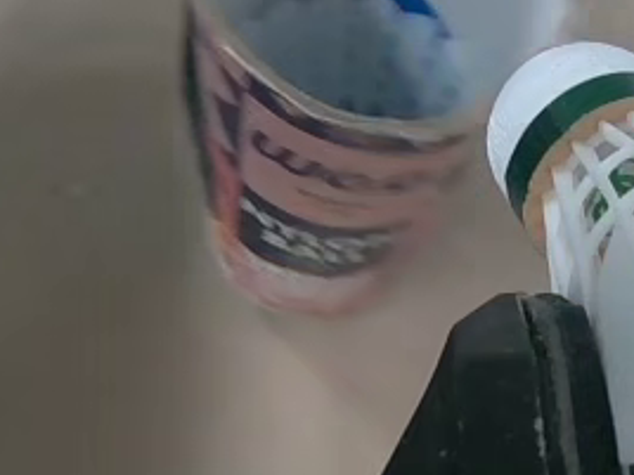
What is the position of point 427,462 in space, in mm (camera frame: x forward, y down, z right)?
(65, 16, 8)

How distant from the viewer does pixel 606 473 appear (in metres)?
0.061

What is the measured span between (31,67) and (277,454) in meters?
0.188

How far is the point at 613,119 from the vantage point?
3.74 inches

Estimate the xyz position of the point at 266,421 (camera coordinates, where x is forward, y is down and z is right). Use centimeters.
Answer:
(25.6, 5.0, -1.3)

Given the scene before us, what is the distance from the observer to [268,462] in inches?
9.77

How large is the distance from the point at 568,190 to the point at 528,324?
0.069 ft

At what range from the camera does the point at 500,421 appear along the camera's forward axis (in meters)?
0.065

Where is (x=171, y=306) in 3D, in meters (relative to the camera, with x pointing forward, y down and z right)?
(0.282, 0.020, -0.041)

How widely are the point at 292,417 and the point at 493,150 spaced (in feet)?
0.527

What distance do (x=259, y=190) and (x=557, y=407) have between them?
0.155 m

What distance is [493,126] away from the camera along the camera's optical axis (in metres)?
0.111

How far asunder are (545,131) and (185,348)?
0.188 metres

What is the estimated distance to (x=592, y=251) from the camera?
0.085 metres

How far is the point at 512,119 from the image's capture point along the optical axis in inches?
4.14

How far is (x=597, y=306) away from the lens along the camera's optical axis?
0.260 feet

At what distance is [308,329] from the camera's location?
0.909 feet

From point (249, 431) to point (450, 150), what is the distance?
10.4cm
